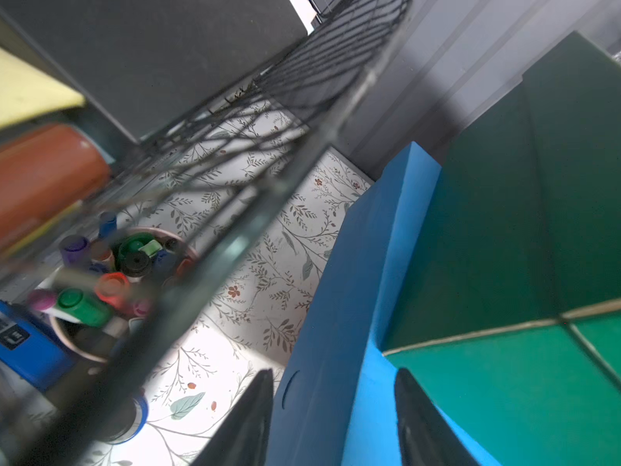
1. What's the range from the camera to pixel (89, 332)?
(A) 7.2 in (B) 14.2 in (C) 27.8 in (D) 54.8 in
(A) 7.2 in
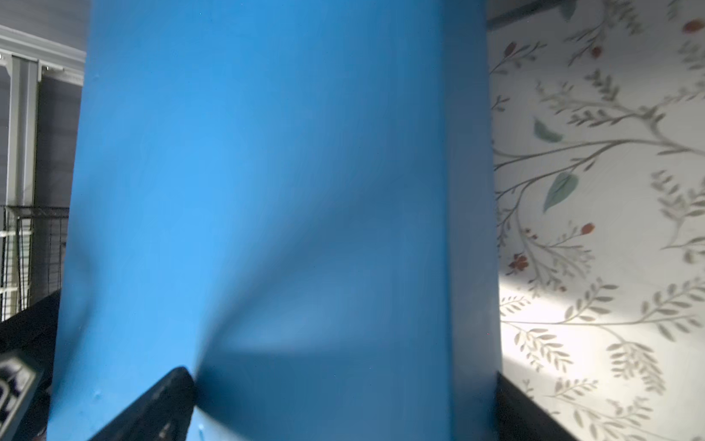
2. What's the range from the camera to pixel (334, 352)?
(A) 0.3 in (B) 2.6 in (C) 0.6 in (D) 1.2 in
(B) 2.6 in
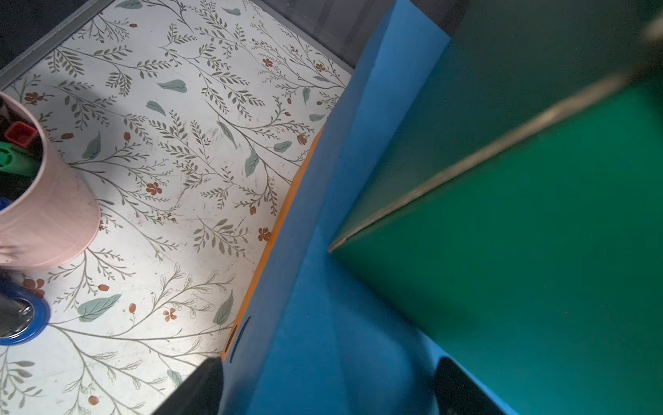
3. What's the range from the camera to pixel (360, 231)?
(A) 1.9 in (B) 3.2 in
(B) 3.2 in
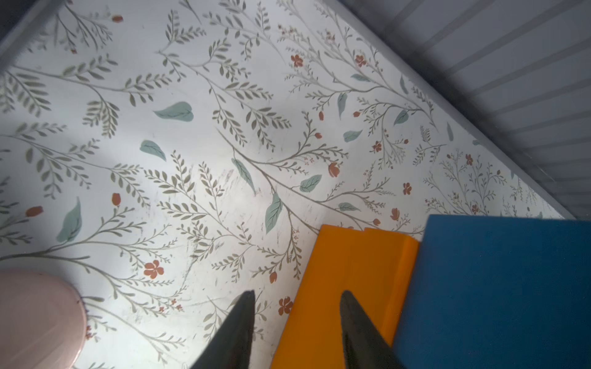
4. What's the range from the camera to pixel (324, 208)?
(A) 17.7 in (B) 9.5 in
(B) 9.5 in
